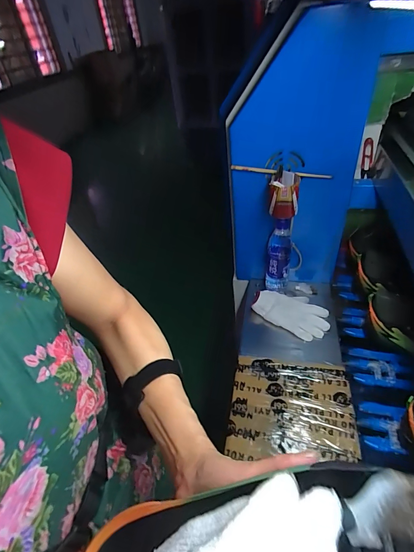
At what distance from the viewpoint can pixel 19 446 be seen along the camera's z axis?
0.192 meters

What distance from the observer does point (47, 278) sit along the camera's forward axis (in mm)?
253

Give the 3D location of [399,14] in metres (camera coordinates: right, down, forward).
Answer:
(0.303, -0.411, 0.490)

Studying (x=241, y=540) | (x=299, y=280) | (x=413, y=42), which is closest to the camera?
(x=241, y=540)

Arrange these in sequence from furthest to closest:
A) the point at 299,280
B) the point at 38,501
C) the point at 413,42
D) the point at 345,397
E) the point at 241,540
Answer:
the point at 299,280
the point at 345,397
the point at 413,42
the point at 38,501
the point at 241,540

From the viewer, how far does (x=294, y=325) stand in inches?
30.77

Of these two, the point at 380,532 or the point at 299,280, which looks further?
the point at 299,280

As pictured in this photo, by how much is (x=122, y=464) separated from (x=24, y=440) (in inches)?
8.18

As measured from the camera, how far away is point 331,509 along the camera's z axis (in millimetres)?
170

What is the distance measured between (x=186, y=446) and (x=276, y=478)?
0.467 ft

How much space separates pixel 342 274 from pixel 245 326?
0.360 metres

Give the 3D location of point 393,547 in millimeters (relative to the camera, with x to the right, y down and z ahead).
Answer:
(112, 163, 187)

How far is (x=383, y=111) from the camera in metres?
0.639

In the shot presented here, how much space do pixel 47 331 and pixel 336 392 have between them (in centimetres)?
60.8

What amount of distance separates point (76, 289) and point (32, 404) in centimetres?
14.2

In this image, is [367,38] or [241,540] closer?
[241,540]

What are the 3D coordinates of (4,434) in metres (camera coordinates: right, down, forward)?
(-0.119, 0.093, 0.183)

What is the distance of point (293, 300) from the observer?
0.826 metres

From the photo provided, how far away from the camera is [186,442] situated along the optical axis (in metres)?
0.302

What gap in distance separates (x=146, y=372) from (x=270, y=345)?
529 mm

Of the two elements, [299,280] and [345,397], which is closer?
[345,397]

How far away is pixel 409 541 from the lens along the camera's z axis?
7.22 inches

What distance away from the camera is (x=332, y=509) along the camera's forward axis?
170 mm
